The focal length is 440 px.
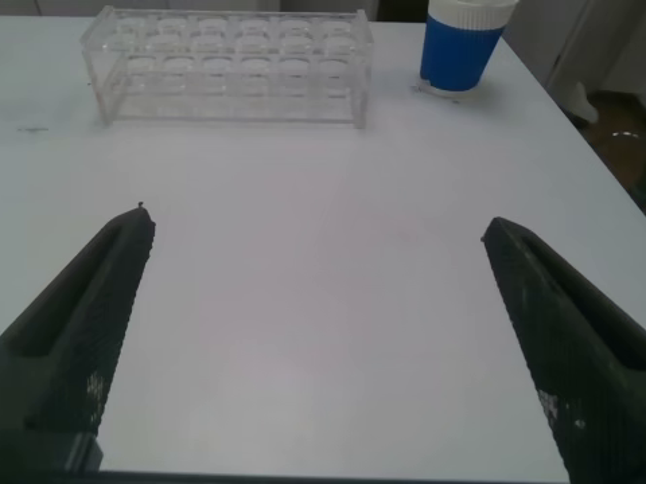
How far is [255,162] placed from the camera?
1.166ft

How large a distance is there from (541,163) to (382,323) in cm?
22.1

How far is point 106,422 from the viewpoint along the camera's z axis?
209 millimetres

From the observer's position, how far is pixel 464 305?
0.277 metres

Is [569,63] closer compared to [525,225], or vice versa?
[525,225]

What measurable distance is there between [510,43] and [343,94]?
4.588 feet

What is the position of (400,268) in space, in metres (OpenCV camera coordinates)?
(0.050, 0.017, 0.292)

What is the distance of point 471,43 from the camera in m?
0.405

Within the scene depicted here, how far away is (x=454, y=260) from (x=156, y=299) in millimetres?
195

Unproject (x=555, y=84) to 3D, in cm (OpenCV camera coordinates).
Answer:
(79.8, -54.7, 158.9)

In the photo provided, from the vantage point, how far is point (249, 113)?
0.398 metres

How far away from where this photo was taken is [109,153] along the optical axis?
0.351m

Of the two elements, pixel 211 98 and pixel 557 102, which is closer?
pixel 211 98

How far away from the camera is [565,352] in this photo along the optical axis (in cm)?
9.0

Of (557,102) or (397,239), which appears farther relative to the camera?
(557,102)

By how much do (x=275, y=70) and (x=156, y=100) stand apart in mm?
121

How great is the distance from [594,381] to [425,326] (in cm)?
18.4

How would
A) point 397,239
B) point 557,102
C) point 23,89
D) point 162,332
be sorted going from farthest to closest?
point 557,102, point 23,89, point 397,239, point 162,332

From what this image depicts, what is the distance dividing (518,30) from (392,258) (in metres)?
1.530

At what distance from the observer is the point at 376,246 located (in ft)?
0.995

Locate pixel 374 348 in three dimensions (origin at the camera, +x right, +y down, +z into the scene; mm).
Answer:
(29, 61, 252)

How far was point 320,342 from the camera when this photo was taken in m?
0.251

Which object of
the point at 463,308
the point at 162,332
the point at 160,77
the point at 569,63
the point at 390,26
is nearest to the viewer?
the point at 162,332
